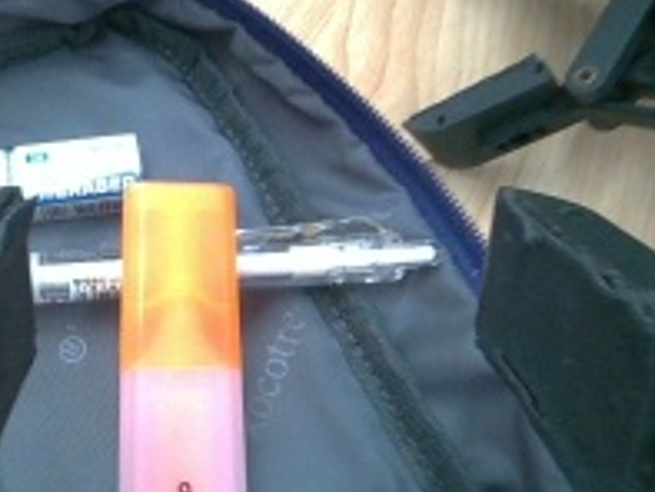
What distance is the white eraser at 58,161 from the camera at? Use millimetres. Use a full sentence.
In this image, the depth of the white eraser at 58,161 is roughly 174 mm.
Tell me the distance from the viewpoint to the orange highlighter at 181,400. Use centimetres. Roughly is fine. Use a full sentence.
From the viewpoint of this photo, the orange highlighter at 181,400 is 14 cm away.
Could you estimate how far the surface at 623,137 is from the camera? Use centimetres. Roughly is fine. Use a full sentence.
The range from the camera to the surface at 623,137 is 24 cm.
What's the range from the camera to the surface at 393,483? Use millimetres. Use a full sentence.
From where the picture was taken, the surface at 393,483 is about 162 mm away.
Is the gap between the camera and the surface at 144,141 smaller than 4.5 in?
no
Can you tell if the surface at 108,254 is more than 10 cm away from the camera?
yes
